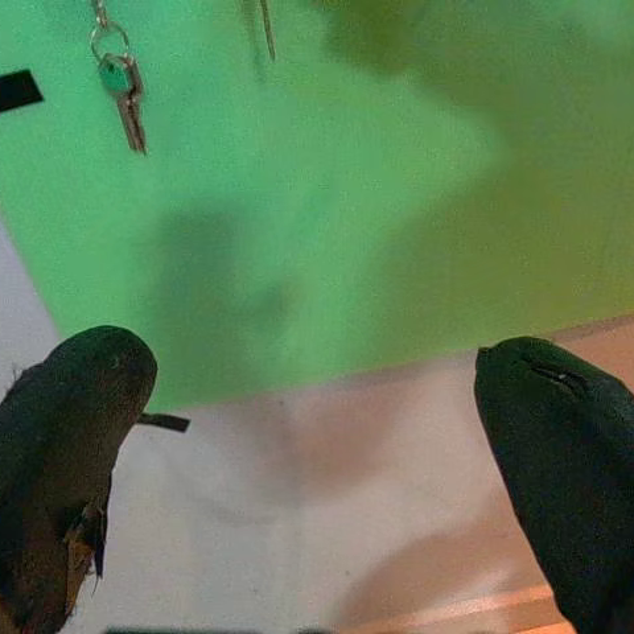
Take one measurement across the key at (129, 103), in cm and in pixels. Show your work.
Physical size: about 5.3 cm
Edge pixels: (113, 54), (146, 152)
Size in pixels = sqrt((146 - 113)^2 + (152 - 54)^2) = 103 px
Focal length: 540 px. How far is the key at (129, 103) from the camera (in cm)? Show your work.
Distance = focal length * physical size / size in pixels = 540 * 5.3 / 103 = 27.8 cm
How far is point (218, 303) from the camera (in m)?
0.379
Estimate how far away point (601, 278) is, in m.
0.408
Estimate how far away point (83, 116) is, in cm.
29.3
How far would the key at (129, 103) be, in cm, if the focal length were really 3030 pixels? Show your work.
Distance = focal length * physical size / size in pixels = 3030 * 5.3 / 103 = 155.9 cm
